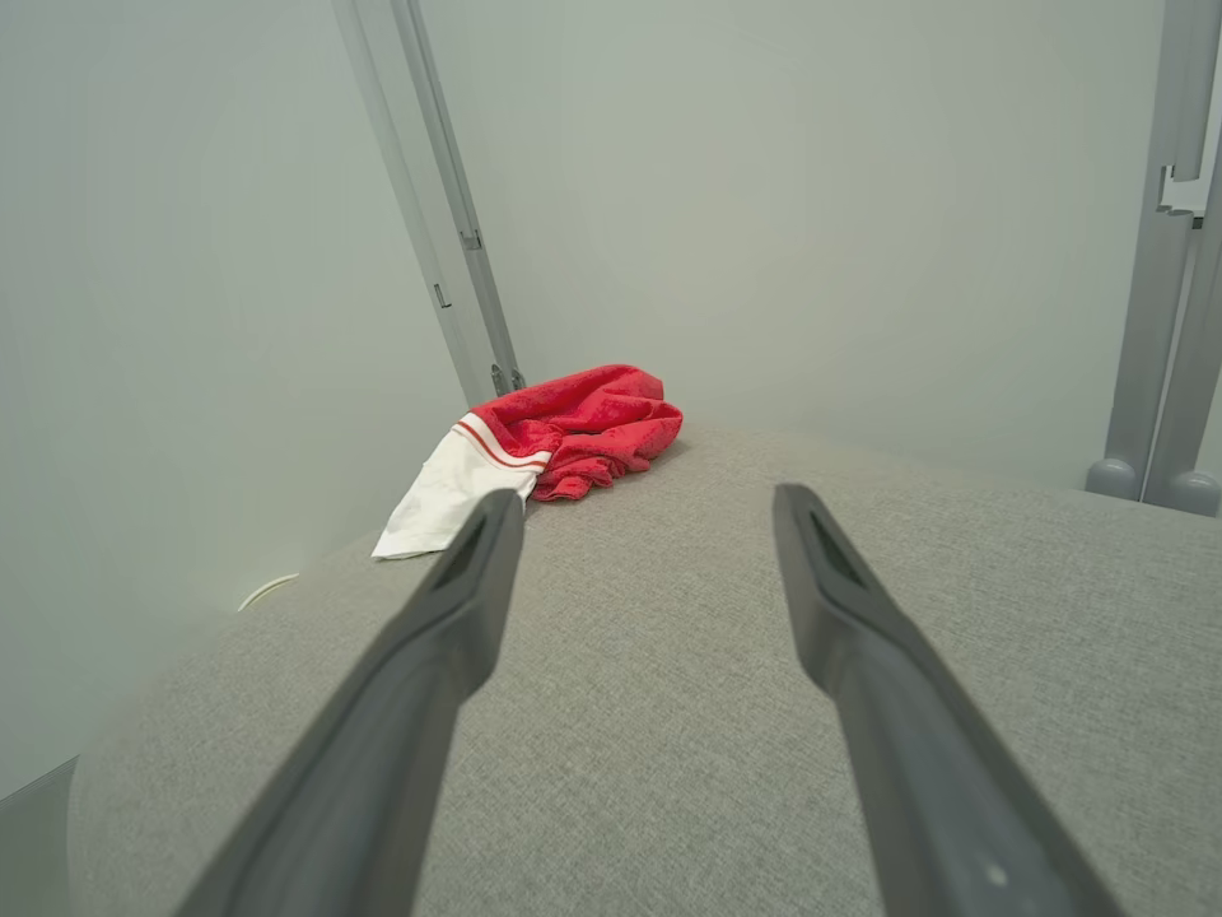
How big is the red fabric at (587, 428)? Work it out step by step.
True size ≈ 12.2 cm
Edge pixels: (516, 457), (662, 398)
Size in the image = √((662 - 516)² + (457 - 398)²) = 157 px
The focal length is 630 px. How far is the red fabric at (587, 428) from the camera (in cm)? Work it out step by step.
Depth = focal length × true size / size in the image = 630 × 12.2 / 157 = 49.0 cm
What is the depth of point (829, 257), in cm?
71.6
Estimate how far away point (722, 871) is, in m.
0.210
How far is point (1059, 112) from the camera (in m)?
0.515
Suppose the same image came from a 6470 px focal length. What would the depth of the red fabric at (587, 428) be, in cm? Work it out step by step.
Depth = focal length × true size / size in the image = 6470 × 12.2 / 157 = 502.8 cm
